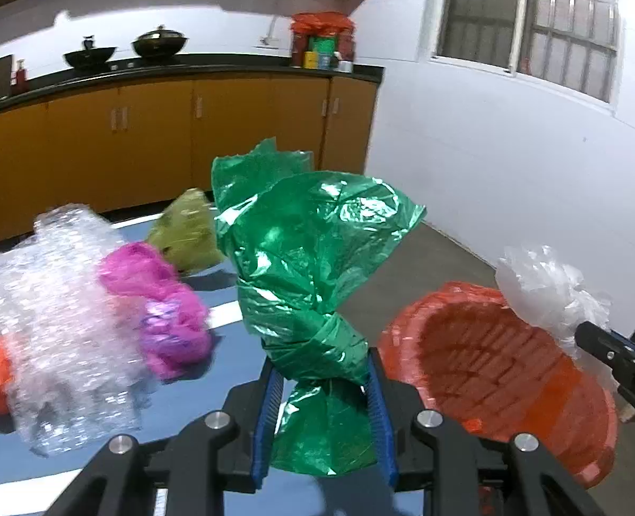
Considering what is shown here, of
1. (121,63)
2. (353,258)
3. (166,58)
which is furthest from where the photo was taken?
(166,58)

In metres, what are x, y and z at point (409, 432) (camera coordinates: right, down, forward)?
(0.023, 0.043, 0.070)

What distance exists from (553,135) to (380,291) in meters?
1.043

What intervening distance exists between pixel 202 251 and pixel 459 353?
0.354m

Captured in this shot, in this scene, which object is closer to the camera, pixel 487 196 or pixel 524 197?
pixel 524 197

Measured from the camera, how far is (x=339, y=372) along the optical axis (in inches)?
3.85

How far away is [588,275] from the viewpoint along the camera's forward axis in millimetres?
1036

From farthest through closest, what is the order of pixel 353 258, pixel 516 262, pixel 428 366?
pixel 428 366, pixel 516 262, pixel 353 258

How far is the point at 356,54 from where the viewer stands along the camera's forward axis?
1.983 m

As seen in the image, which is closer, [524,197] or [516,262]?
[516,262]

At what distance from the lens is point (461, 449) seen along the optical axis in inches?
2.33

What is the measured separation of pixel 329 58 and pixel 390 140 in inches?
27.41

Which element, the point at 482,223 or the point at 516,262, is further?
the point at 482,223

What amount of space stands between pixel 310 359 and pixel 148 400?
0.628 feet

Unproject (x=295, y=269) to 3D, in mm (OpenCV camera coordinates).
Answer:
(-6, 3, 95)

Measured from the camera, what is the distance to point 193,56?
1676 mm

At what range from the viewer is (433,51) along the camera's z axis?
1553 millimetres

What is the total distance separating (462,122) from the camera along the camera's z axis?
146.4cm

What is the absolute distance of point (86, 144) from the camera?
1.195 m

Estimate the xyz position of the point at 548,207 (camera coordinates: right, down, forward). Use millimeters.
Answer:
(1015, -241, 1163)

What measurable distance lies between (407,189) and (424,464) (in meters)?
1.973

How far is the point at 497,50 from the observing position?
4.360ft

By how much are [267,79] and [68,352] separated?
5.549 ft
